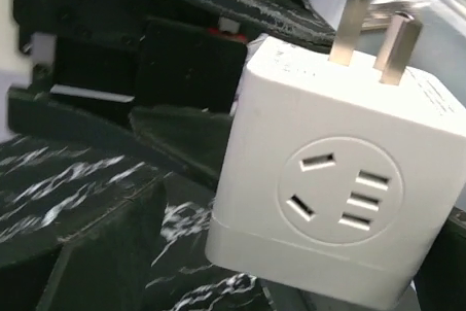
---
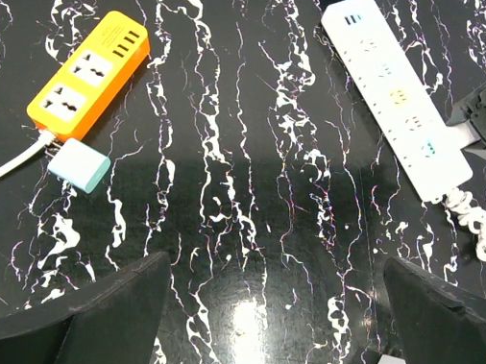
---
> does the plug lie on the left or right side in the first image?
right
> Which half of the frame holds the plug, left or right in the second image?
left
